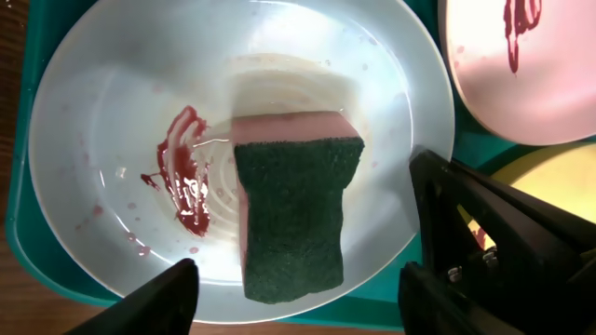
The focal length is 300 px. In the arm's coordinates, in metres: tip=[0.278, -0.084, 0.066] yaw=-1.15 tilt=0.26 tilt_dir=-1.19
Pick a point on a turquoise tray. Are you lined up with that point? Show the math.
Turquoise tray: pixel (367, 310)
Where the gripper would land: (272, 203)
Offset right in the picture ≈ 0.075 m
Offset up in the picture ≈ -0.127 m
Picture right, in the arm's axes = (cos(yaw), sin(yaw)) = (cos(-1.15), sin(-1.15)) = (0.408, -0.913)
Picture up, in the arm's axes = (-sin(yaw), cos(yaw)) = (0.913, 0.408)
Move = offset right · picture right + offset up · picture up = 0.075 · (0.408, -0.913) + (-0.127) · (0.913, 0.408) = (-0.085, -0.120) m
Goal = tip + move = (0.278, -0.084) + (-0.085, -0.120) = (0.193, -0.204) m
Distance to move = √((-0.085)² + (-0.120)²) = 0.147 m
Lined up (within 0.02 m)? 0.147 ≥ 0.02, so no
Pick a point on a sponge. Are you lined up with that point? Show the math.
Sponge: pixel (299, 148)
Where the gripper would land: (272, 203)
Offset right in the picture ≈ 0.011 m
Offset up in the picture ≈ 0.026 m
Picture right, in the arm's axes = (cos(yaw), sin(yaw)) = (cos(-1.15), sin(-1.15)) = (0.408, -0.913)
Picture up, in the arm's axes = (-sin(yaw), cos(yaw)) = (0.913, 0.408)
Move = offset right · picture right + offset up · picture up = 0.011 · (0.408, -0.913) + 0.026 · (0.913, 0.408) = (0.028, 0.001) m
Goal = tip + move = (0.278, -0.084) + (0.028, 0.001) = (0.306, -0.083) m
Distance to move = √(0.028² + 0.001²) = 0.028 m
Lined up (within 0.02 m)? 0.028 ≥ 0.02, so no
